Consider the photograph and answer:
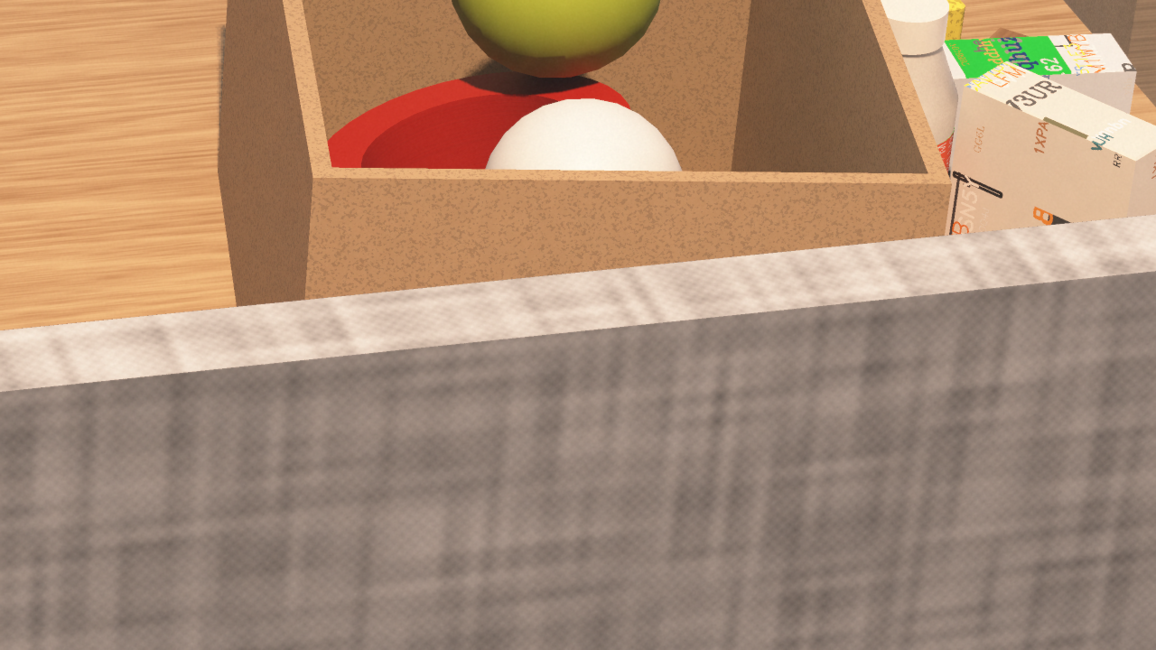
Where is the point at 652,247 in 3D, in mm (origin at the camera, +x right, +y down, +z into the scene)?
(23, -24, 1548)

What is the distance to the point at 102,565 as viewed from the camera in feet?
2.957

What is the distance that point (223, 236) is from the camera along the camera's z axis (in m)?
1.819

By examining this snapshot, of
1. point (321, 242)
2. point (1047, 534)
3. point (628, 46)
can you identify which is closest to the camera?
point (1047, 534)

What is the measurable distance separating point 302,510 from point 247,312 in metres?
0.038

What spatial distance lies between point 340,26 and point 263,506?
0.932 meters

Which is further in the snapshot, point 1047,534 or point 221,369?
point 1047,534

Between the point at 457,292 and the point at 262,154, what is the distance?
77.2 centimetres

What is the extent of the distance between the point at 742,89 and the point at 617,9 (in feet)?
0.625

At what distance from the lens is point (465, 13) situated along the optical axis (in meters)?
1.688

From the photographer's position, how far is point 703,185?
5.048 ft

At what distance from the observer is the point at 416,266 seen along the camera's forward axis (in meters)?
1.541

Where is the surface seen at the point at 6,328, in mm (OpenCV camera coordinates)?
(-201, 1, 1752)

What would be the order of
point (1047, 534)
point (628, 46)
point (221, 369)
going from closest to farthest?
1. point (221, 369)
2. point (1047, 534)
3. point (628, 46)

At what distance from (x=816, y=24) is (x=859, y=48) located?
7.1cm

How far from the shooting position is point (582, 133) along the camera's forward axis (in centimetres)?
157.7

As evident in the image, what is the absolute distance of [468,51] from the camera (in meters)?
1.839

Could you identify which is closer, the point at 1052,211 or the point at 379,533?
the point at 379,533

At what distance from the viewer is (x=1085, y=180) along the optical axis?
5.770 ft

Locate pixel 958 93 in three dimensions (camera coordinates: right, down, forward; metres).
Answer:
(0.140, -0.085, 1.826)

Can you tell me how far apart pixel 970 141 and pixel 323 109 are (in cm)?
24.3

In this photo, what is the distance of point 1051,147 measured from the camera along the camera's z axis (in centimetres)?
176.3
